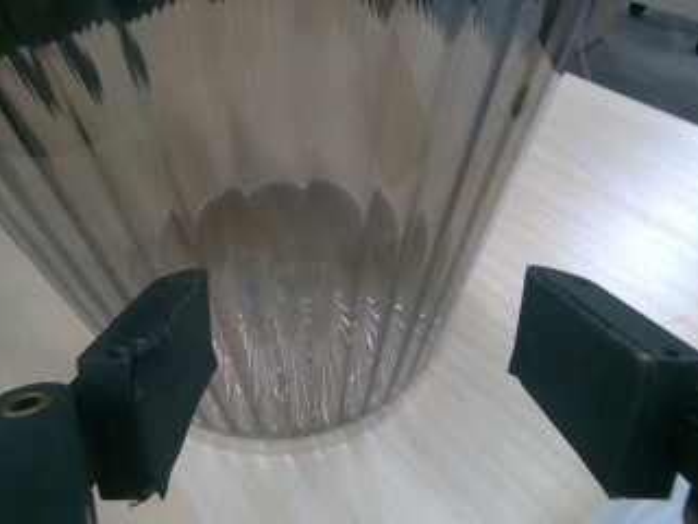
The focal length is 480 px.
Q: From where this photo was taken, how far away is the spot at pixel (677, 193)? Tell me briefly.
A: Roughly 30 cm.
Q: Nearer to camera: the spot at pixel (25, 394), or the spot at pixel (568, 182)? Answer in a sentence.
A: The spot at pixel (25, 394) is nearer.
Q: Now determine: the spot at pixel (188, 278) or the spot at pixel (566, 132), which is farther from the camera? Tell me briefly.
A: the spot at pixel (566, 132)
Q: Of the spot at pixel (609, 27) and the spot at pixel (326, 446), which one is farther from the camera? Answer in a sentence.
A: The spot at pixel (609, 27) is more distant.
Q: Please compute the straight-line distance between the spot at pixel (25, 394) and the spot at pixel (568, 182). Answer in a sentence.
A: It's about 31 cm.
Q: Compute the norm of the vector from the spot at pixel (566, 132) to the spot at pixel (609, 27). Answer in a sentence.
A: It's about 197 cm.
